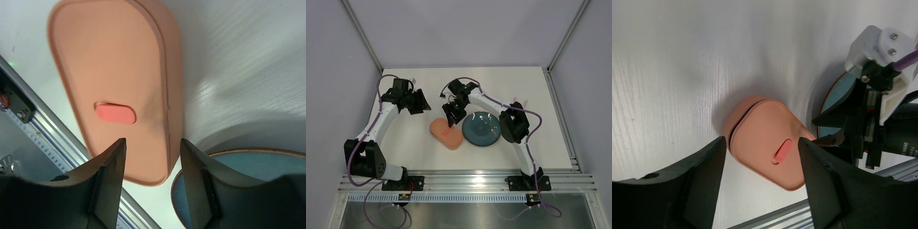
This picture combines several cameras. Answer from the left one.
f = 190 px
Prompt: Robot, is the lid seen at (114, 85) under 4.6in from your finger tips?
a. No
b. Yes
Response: b. Yes

